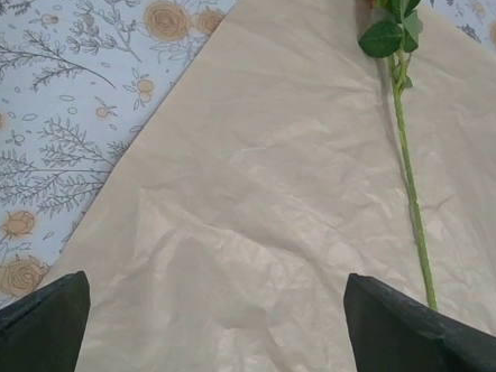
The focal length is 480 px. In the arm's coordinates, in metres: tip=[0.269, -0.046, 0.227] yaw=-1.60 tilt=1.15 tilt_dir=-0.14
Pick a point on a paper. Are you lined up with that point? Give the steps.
Paper: at (249, 208)
Going straight down, the gripper lands at: (149, 326)
Gap right in the picture ~ 0.075 m
Gap up in the picture ~ 0.093 m
Picture right, in the arm's axes = (cos(yaw), sin(yaw)) = (cos(-1.60), sin(-1.60)) = (-0.029, -1.000)
Picture up, in the arm's axes = (-sin(yaw), cos(yaw)) = (1.000, -0.029)
Move = gap right * picture right + gap up * picture up = 0.075 * (-0.029, -1.000) + 0.093 * (1.000, -0.029) = (0.091, -0.078) m
New position = tip + move = (0.269, -0.046) + (0.091, -0.078) = (0.360, -0.124) m
Length of the move = sqrt(0.091**2 + (-0.078)**2) = 0.120 m
Lined up (within 0.02 m)? 0.120 >= 0.02, so no
